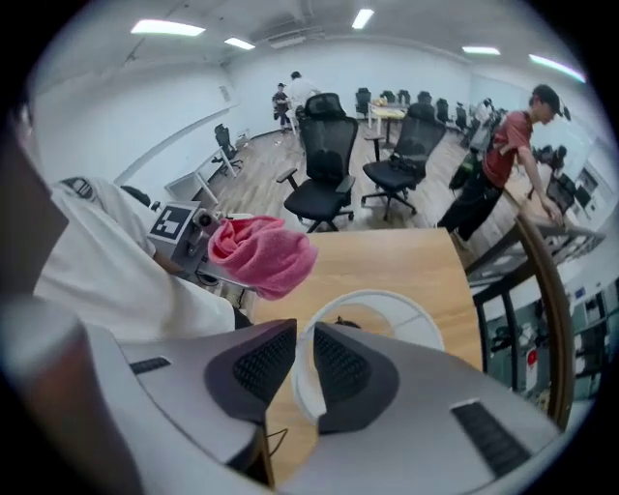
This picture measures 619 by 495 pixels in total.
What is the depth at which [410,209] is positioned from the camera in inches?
61.19

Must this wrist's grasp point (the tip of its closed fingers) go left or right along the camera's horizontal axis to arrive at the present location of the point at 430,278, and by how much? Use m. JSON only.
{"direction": "right", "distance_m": 0.442}

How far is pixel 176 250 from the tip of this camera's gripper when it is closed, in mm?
165

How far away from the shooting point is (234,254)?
0.108 meters

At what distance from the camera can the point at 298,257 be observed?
122 mm

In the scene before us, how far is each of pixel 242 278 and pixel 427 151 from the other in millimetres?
1697

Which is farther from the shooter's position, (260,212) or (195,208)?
(260,212)

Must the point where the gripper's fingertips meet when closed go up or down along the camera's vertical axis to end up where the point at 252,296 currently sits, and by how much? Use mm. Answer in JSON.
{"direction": "down", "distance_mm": 456}

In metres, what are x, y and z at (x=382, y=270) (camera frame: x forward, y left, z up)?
(0.485, -0.265, -0.086)

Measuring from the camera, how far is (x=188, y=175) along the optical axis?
190.2cm

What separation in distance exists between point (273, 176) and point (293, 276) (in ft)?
9.318

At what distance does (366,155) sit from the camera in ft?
8.078

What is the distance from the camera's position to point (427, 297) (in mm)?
395

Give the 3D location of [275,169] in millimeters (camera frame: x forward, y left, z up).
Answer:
(2690, 663, 1530)

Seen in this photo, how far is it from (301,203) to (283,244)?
1147 millimetres

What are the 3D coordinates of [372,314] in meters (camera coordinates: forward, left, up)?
(0.419, -0.206, -0.219)

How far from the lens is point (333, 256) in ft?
1.798

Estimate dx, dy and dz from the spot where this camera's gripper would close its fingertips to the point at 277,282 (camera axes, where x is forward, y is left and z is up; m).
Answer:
(0.013, 0.019, 0.022)

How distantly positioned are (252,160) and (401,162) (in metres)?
3.441

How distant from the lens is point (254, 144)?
13.512 ft

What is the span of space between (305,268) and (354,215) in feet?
5.510

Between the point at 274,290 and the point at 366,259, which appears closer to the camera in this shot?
the point at 274,290

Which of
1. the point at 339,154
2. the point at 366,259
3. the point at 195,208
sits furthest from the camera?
the point at 339,154

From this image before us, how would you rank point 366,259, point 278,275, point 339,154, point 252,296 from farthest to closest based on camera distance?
point 252,296, point 339,154, point 366,259, point 278,275

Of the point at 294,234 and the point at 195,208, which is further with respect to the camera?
the point at 195,208

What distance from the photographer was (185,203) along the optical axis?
166 mm

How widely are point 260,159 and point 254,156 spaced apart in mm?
440
